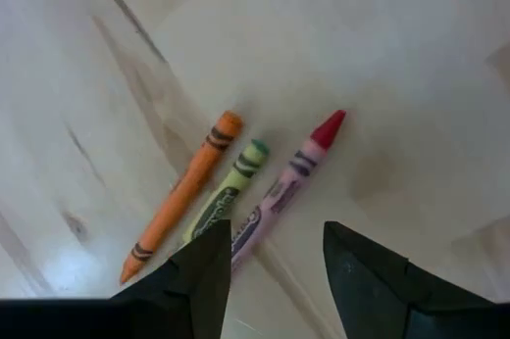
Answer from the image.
[request] In a left-right mirrored copy of the photo, which side of the orange crayon at 180,197 is the red crayon at 286,184 on, right or left?
[reply] left
[request] If a cloth were dragged sideways across the view toward the right, which would be the final one it met, the orange crayon at 180,197 or the red crayon at 286,184?
[reply] the red crayon
